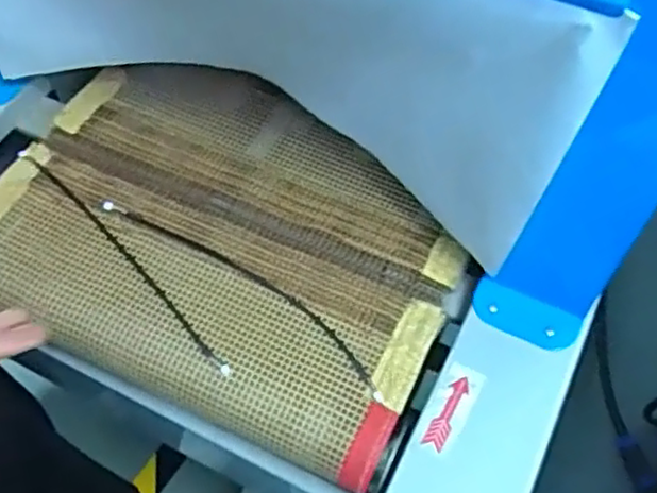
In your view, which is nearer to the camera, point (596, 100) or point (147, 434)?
point (596, 100)

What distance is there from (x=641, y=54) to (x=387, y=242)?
276 mm

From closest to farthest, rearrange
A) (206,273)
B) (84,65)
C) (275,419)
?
(275,419) → (206,273) → (84,65)

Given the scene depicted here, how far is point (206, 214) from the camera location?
0.604 meters

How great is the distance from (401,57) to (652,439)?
2.726 ft

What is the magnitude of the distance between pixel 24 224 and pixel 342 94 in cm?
28.5

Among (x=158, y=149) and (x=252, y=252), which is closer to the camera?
(x=252, y=252)

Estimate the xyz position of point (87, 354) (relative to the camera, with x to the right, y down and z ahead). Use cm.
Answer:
(-18.5, 8.3, 55.4)

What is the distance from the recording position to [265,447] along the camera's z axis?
20.55 inches

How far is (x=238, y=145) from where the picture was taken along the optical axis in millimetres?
647

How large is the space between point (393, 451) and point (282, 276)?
0.527 feet

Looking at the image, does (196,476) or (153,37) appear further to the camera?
(196,476)

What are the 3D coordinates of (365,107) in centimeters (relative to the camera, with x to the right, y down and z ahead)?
(2.9, -10.9, 56.6)

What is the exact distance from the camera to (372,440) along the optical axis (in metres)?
0.499

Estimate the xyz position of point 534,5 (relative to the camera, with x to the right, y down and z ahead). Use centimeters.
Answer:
(10.0, -11.7, 34.8)

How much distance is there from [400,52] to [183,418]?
0.315 m

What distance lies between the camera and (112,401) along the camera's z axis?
92.5 centimetres

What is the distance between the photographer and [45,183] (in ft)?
2.045

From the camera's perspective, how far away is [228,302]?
0.560 m

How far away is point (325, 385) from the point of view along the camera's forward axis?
52.1 cm

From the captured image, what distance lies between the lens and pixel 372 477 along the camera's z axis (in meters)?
0.499

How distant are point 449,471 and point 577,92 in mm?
257

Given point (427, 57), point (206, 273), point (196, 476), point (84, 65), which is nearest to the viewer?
point (427, 57)
